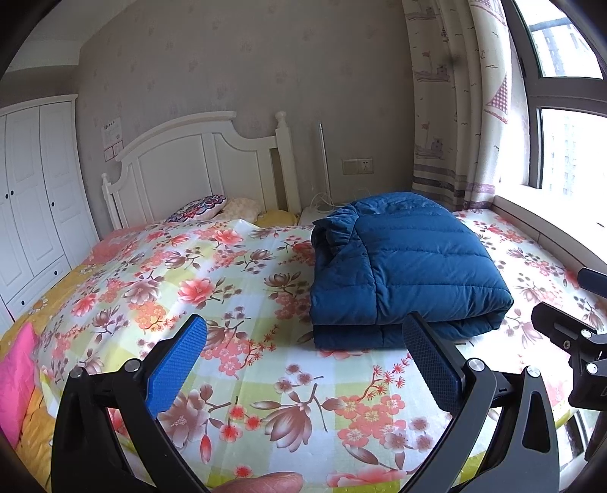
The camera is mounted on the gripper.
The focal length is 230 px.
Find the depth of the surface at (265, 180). approx. 124.6cm
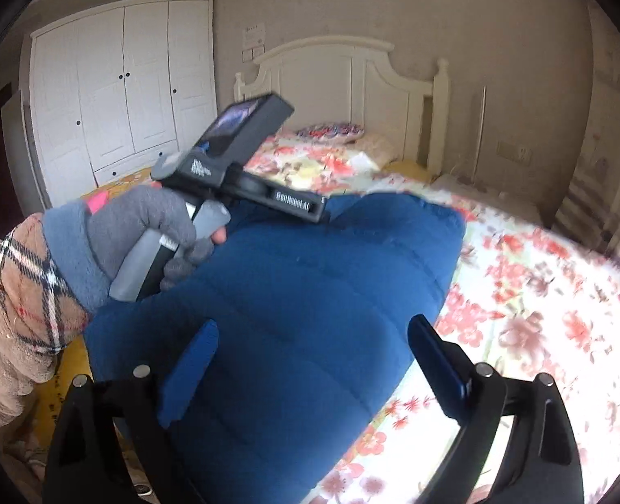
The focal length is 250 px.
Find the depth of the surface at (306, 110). approx. 135.2cm
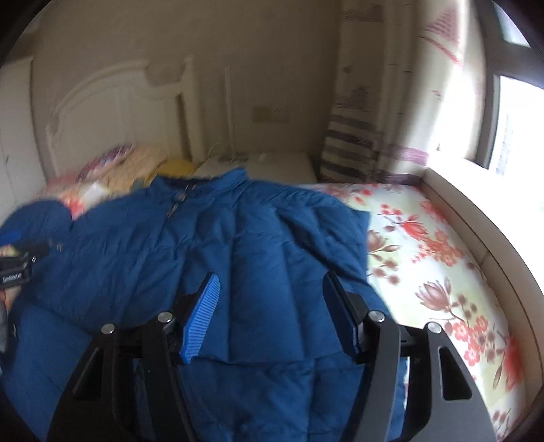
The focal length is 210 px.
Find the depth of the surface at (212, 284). approx. 10.8cm
